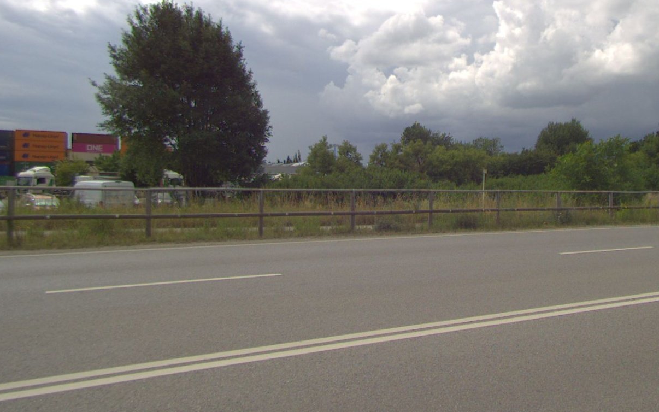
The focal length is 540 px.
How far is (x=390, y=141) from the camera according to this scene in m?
46.1

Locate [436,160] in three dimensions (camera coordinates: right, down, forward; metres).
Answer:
(10.04, -4.09, 49.60)

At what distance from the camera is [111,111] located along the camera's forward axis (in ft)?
112

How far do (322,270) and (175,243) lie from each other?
4.20 m

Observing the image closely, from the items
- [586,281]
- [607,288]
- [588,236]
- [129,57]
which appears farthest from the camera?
[129,57]

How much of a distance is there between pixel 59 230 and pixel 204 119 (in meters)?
23.0

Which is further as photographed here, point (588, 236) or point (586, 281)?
point (588, 236)

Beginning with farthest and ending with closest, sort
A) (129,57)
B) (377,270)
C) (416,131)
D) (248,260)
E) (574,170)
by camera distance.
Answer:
(416,131) > (129,57) > (574,170) > (248,260) > (377,270)

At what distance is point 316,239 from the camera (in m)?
12.0

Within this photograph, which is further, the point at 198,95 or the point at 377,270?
the point at 198,95

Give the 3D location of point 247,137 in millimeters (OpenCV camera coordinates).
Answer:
(-5269, -4279, 35658)

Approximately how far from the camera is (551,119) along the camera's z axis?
2863 inches

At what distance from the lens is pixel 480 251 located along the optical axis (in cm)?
1047

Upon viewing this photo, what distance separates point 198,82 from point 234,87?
320 centimetres

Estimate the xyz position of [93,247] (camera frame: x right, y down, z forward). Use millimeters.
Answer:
(-4445, 736, 10765)

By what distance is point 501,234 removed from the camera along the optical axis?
1334cm

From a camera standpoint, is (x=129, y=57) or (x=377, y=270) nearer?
(x=377, y=270)

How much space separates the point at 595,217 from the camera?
17796 mm

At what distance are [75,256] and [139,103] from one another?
81.7ft

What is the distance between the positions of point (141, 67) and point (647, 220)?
27.5m

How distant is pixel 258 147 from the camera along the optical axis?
36321mm

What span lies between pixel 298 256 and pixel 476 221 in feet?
26.9

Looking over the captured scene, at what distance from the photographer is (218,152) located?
3472cm
